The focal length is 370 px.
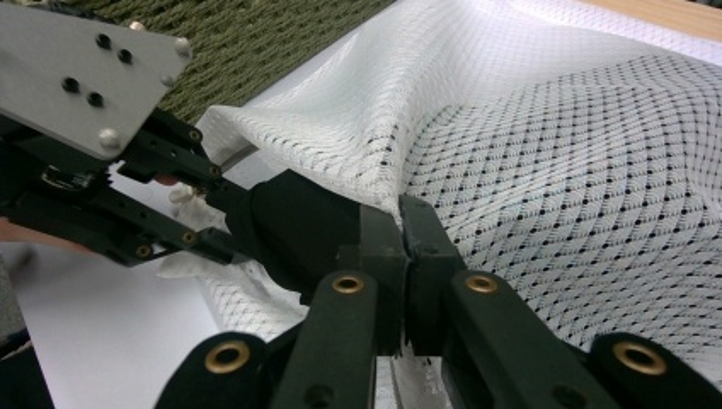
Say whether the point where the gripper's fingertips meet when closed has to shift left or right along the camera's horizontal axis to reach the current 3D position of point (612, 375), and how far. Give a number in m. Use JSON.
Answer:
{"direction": "right", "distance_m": 0.028}

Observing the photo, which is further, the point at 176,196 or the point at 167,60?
the point at 176,196

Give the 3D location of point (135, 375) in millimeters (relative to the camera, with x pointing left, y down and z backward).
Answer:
(123, 94, -200)

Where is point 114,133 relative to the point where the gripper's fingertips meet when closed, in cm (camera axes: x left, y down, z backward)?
(8.8, -2.9, -0.7)

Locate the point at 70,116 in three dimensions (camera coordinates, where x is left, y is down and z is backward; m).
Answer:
(0.089, -0.027, -0.113)

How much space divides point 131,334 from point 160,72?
0.521 feet

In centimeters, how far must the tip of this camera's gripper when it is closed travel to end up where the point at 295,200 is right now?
7.9

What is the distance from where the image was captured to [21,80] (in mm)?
106

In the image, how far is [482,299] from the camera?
6.7 cm

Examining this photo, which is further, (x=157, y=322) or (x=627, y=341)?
(x=157, y=322)

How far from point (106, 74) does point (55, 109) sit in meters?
0.02

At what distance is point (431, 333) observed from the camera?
79mm

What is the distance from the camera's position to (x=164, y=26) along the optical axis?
24.6 cm

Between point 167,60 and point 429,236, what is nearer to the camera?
point 429,236

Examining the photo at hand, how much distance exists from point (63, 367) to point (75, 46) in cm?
18.8

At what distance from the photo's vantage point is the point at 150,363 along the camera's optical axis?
202 millimetres

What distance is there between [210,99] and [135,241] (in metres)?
0.16

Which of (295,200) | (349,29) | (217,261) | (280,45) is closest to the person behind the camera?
(295,200)

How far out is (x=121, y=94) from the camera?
12.4cm

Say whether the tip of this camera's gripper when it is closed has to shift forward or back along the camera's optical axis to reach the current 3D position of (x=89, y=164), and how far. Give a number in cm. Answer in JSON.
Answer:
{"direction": "forward", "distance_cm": 3.0}

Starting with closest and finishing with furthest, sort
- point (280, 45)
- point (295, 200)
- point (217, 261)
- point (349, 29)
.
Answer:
point (295, 200), point (217, 261), point (280, 45), point (349, 29)

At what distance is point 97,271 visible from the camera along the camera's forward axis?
0.24 m

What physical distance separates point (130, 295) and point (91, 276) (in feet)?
0.12

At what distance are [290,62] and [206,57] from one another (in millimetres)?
80

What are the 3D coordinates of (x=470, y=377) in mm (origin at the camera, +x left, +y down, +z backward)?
(-20, 32, -67)

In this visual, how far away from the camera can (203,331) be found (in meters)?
0.21

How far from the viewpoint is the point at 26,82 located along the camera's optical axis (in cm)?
10.7
